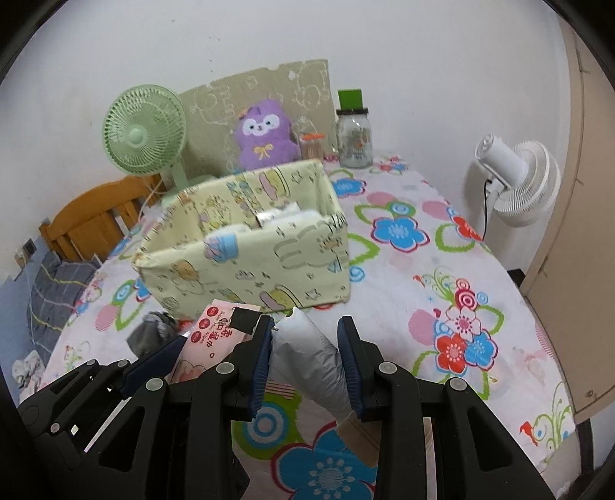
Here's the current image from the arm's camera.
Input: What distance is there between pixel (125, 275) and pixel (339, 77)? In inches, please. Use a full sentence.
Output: The distance separating pixel (125, 275) and pixel (339, 77) is roughly 26.0 inches.
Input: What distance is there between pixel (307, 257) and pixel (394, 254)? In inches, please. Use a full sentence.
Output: The distance separating pixel (307, 257) and pixel (394, 254) is roughly 5.4 inches.
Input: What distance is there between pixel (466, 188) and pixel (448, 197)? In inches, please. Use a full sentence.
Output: The distance separating pixel (466, 188) and pixel (448, 197) is roughly 3.2 inches.
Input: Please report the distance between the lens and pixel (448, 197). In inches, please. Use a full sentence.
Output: Pixel (448, 197) is at a depth of 26.9 inches.
